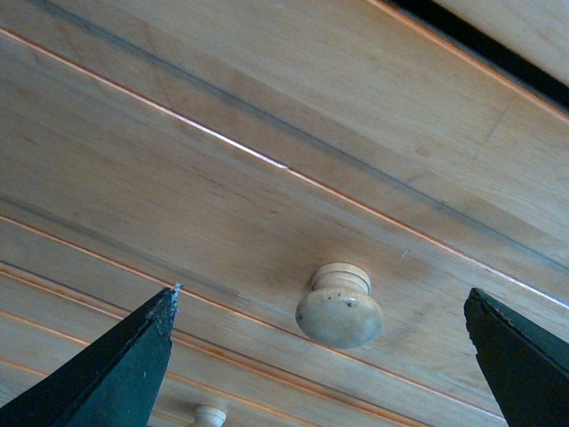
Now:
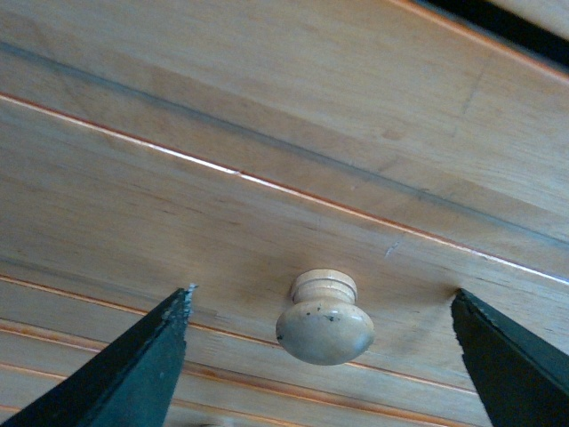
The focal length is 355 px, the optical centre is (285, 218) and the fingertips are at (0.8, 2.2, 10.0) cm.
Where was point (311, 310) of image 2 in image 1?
[332, 295]
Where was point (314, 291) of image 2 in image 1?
[334, 281]
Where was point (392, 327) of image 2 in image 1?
[395, 326]
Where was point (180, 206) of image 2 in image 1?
[230, 191]
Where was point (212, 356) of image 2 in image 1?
[224, 335]
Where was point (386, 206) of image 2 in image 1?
[408, 213]
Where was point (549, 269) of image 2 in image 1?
[544, 287]
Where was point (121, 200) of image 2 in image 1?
[179, 179]
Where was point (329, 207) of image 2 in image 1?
[359, 208]
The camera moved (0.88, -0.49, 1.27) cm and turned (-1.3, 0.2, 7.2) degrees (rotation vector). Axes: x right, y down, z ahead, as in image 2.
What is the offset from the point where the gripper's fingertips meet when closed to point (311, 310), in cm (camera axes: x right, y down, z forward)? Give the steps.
Match in image 1: (332, 295)
Lens distortion: small
Without the rotation = (332, 295) rotated by (1.3, -0.2, -7.2) degrees = (339, 280)
Disparity in y = 280 − 310 = -30 px
Pixels from centre = 280 − 218 = 62 px
Depth = (focal length × move down − pixels from centre × move ahead) / disparity = (355 × (-0.49) − 62 × 1.27) / (-30) = (-173.95 − 78.74) / (-30) = -252.69 / (-30) = 8.4 cm
Right of the camera = (x − centre x) × depth / focal length = (311 − 285) × 8.4 / 355 = 0.6 cm
Down from the camera = (y − centre y) × depth / focal length = (310 − 218) × 8.4 / 355 = 2.2 cm
From the fingertips = (right, down, depth) − fingertips = (0.6, 2.2, 8.4) − (0.8, 2.2, 10.0) = (-0.2, 0.0, -1.6) cm
Between the fingers? yes
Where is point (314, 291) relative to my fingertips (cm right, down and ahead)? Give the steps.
Match in image 1: (334, 281)
Lens distortion: small
Without the rotation = (334, 281) rotated by (1.3, -0.2, -7.2) degrees = (340, 266)
Disparity in x = 340 − 314 = 26 px
Pixels from centre = 340 − 285 = 55 px
Depth = (focal length × move right − pixels from centre × move ahead) / disparity = (355 × 0.88 − 55 × 1.27) / 26 = (312.4 − 69.85) / 26 = 242.55 / 26 = 9.3 cm
Right of the camera = (x − centre x) × depth / focal length = (314 − 285) × 9.3 / 355 = 0.8 cm
Down from the camera = (y − centre y) × depth / focal length = (291 − 218) × 9.3 / 355 = 1.9 cm
From the fingertips = (right, down, depth) − fingertips = (0.8, 1.9, 9.3) − (0.8, 2.2, 10.0) = (0.0, -0.3, -0.7) cm
Between the fingers? yes
